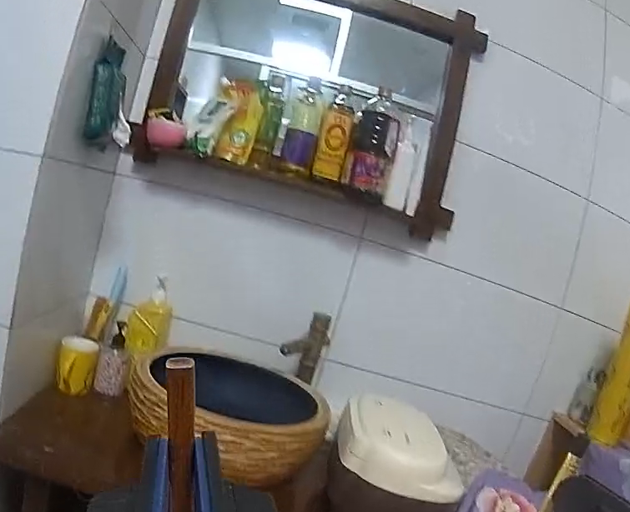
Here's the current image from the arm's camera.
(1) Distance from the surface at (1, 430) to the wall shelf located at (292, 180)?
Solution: 75.8 centimetres.
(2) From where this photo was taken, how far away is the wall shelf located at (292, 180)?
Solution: 107.7 centimetres.
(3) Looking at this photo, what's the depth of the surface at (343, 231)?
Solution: 119.5 centimetres.
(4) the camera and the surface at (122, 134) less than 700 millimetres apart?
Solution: No.
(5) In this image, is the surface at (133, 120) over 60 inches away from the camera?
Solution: No.
